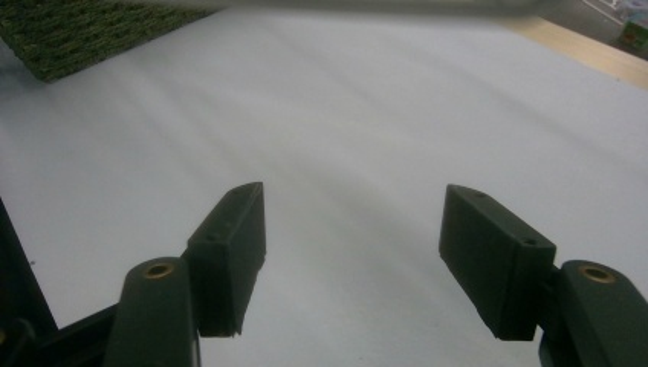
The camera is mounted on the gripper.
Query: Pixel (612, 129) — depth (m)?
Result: about 0.296m
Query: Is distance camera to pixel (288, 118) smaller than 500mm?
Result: yes
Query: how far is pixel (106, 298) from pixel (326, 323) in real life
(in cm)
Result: about 14.1cm
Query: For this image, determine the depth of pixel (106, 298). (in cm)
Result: about 21.0cm
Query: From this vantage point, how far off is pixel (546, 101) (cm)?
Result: about 31.7cm
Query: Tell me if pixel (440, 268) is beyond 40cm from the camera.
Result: no
